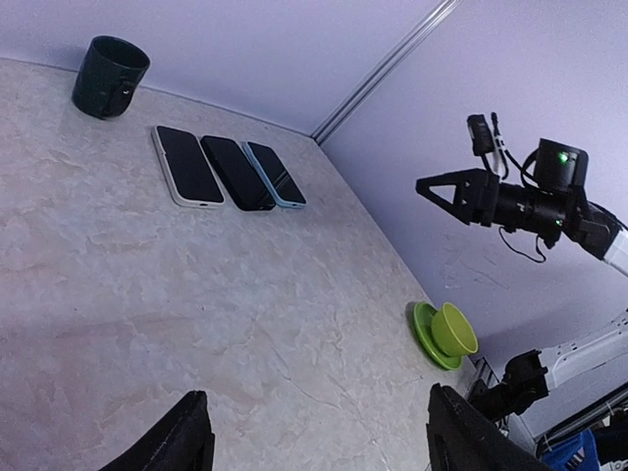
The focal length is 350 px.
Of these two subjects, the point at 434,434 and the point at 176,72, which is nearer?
the point at 434,434

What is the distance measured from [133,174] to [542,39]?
0.90m

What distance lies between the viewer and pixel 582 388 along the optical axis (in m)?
0.58

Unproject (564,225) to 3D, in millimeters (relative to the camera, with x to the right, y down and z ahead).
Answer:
(323, -14, 368)

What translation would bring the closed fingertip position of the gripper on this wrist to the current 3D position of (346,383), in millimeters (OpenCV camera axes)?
(37, 124, 293)

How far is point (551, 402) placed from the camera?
2.053 ft

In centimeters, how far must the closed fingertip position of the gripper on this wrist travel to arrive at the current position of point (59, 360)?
21.4

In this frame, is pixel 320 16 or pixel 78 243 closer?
pixel 78 243

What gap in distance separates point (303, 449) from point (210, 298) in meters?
0.17

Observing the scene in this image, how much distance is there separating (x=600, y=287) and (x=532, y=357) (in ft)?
0.92

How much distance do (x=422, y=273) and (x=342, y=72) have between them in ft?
1.77

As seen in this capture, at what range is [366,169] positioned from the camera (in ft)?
2.98

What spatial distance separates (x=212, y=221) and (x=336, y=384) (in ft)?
0.80

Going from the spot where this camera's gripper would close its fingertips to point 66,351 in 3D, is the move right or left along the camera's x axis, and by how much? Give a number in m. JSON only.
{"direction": "left", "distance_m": 0.185}

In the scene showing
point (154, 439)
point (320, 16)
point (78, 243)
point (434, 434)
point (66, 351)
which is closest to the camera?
point (154, 439)

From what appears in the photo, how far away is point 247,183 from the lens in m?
0.51

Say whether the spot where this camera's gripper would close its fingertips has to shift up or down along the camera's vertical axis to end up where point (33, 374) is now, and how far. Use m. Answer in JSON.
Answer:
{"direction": "down", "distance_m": 0.045}

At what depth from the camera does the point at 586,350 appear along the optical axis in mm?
445

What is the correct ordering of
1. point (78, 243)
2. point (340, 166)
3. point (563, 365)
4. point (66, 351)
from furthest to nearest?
point (340, 166)
point (563, 365)
point (78, 243)
point (66, 351)

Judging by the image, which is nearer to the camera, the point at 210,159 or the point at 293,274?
the point at 293,274

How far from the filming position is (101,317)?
0.24 metres

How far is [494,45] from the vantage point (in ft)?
2.27

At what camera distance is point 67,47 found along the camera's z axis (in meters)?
0.37

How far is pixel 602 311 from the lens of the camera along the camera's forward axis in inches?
22.45

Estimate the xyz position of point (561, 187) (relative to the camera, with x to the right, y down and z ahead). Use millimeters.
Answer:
(308, -60, 354)

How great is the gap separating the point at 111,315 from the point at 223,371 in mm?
111

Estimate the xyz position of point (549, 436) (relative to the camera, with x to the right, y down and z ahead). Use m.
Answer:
(0.568, 0.485, 0.608)
